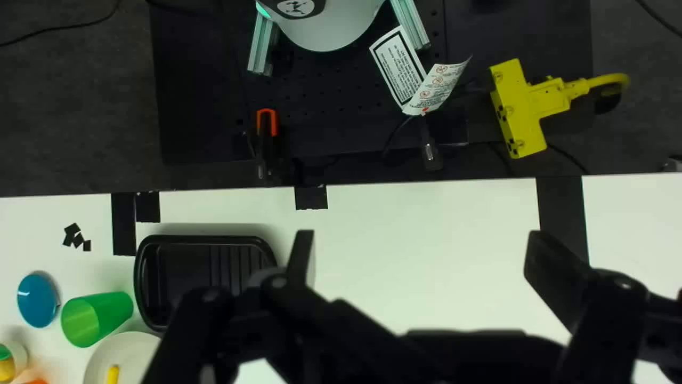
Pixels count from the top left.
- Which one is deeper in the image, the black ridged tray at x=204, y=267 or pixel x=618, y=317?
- The black ridged tray at x=204, y=267.
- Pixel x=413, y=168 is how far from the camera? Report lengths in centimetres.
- About 54.5 cm.
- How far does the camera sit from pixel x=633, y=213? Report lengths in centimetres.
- About 45.5 cm.
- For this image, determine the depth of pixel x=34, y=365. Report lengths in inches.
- About 29.1 in.
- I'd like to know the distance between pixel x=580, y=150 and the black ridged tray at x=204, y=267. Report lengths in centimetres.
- About 108.0 cm.
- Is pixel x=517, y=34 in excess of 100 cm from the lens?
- No.
